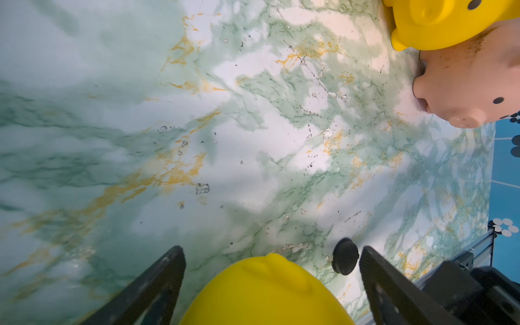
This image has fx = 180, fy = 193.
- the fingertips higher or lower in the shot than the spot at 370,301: Higher
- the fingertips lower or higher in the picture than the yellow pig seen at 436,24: Lower
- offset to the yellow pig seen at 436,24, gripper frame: Right: 15.6 cm, up: 11.2 cm, forward: 13.9 cm
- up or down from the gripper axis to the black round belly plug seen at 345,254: Down
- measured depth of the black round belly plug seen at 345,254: 19.4 cm
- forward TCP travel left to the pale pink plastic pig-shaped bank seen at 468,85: 14.8 cm
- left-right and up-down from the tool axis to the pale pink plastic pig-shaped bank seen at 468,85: Right: 22.1 cm, up: 6.0 cm
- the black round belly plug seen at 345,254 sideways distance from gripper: Right: 8.2 cm
